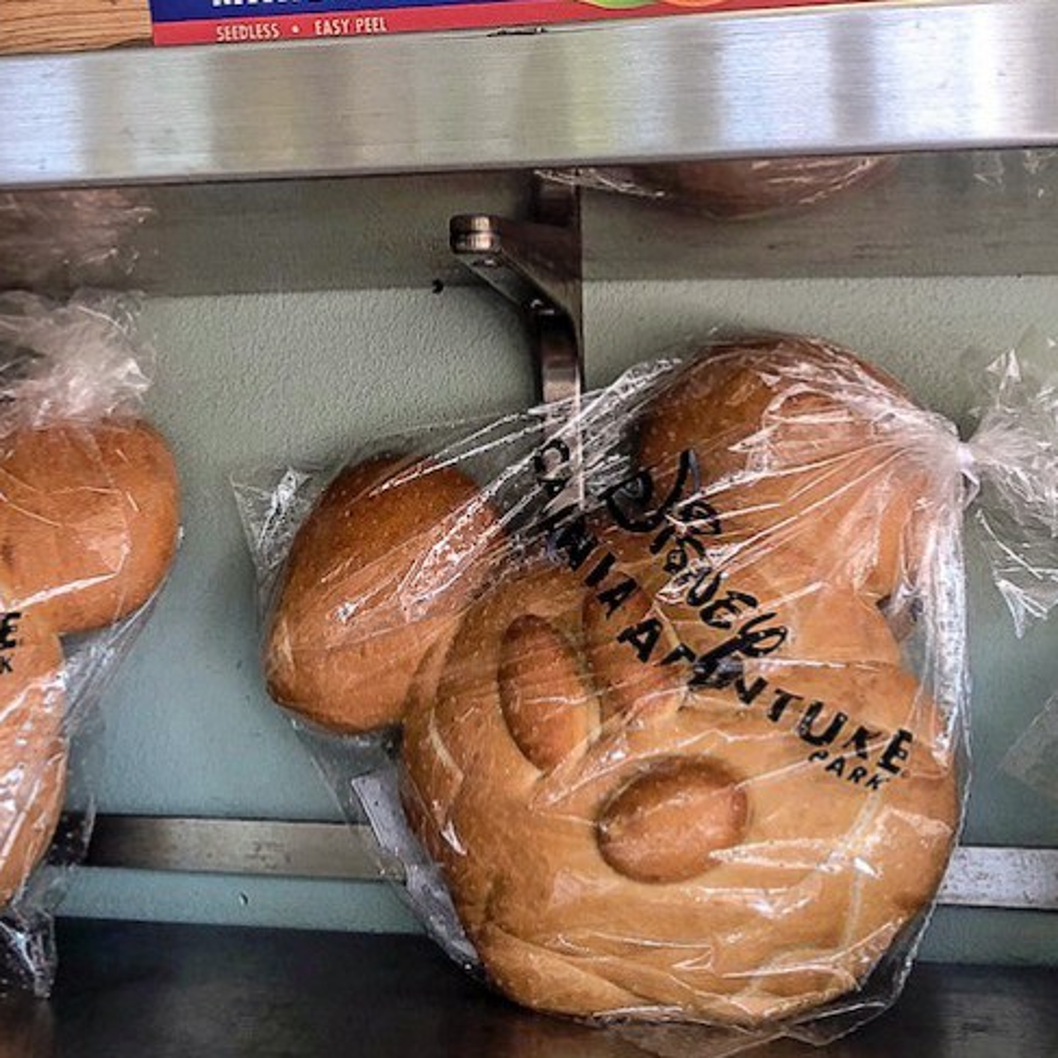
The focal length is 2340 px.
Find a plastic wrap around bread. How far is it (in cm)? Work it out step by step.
Location: (652, 676)
Edge pixels: (274, 598), (959, 741)
Size in pixels = sqrt((959 - 274)^2 + (741 - 598)^2) = 700 px
Actual size ≈ 22.6 cm
Depth = focal length * actual size / size in pixels = 2340 * 22.6 / 700 = 75.5 cm
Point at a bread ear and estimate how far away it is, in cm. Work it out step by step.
Location: (376, 589)
Edge pixels: (300, 713), (450, 468)
Size in pixels = sqrt((450 - 300)^2 + (713 - 468)^2) = 287 px
Actual size ≈ 9.7 cm
Depth = focal length * actual size / size in pixels = 2340 * 9.7 / 287 = 79.1 cm
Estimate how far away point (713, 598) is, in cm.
74.5
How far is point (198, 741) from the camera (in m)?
0.905
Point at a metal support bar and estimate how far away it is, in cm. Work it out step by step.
Location: (537, 279)
Edge pixels: (535, 181), (574, 398)
Size in pixels = sqrt((574 - 535)^2 + (398 - 181)^2) = 220 px
Actual size ≈ 7.6 cm
Depth = focal length * actual size / size in pixels = 2340 * 7.6 / 220 = 80.8 cm
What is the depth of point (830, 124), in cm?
62.9
